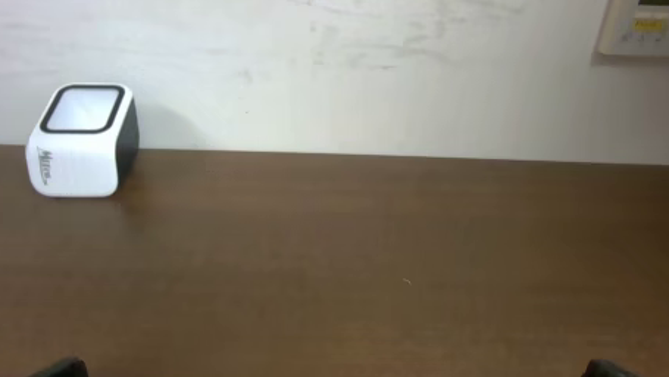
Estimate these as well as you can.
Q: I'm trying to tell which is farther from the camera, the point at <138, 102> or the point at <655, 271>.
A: the point at <138, 102>
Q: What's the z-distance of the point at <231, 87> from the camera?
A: ~59.8 centimetres
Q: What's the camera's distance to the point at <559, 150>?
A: ~65.1 centimetres
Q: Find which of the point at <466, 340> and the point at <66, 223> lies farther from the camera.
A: the point at <66, 223>
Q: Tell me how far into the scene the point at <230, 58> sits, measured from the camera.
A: ~58.1 centimetres
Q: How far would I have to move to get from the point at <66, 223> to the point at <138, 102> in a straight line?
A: ~20.4 centimetres
